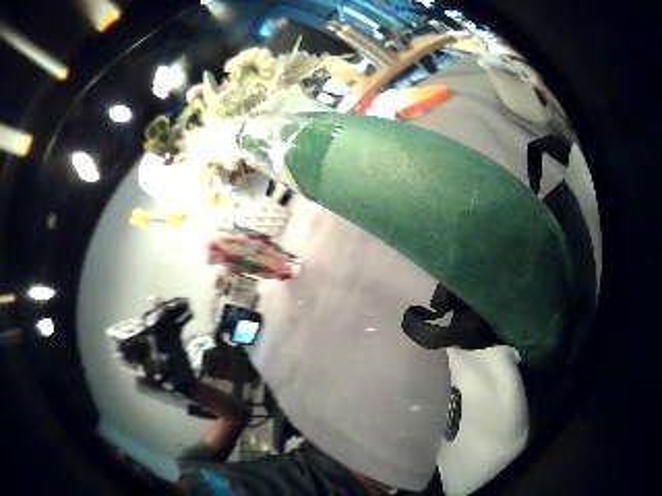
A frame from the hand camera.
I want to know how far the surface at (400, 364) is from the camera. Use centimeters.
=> 12.1 centimeters
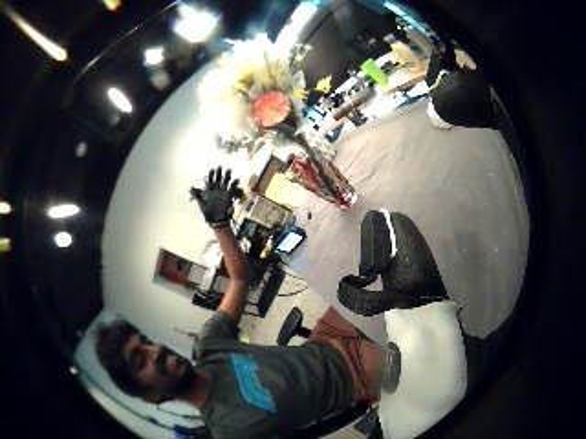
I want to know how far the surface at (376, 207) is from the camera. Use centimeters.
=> 34.5 centimeters
